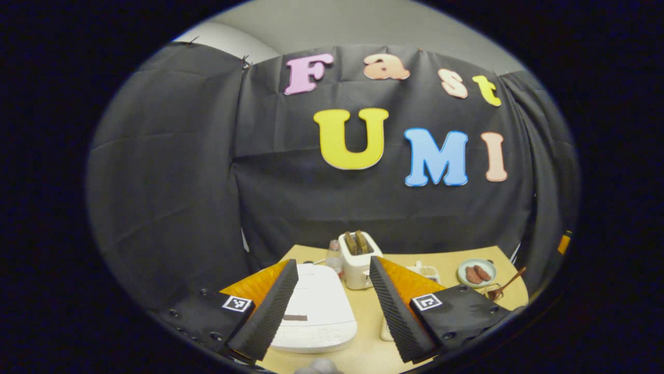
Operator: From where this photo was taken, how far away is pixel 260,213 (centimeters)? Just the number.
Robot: 94.7
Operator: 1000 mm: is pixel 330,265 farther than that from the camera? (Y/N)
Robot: N
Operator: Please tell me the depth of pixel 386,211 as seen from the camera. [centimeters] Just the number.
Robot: 82.1
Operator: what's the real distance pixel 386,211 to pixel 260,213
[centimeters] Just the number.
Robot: 74.2
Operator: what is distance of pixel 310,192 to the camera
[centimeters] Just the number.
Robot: 87.3
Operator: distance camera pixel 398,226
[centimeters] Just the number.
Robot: 82.3
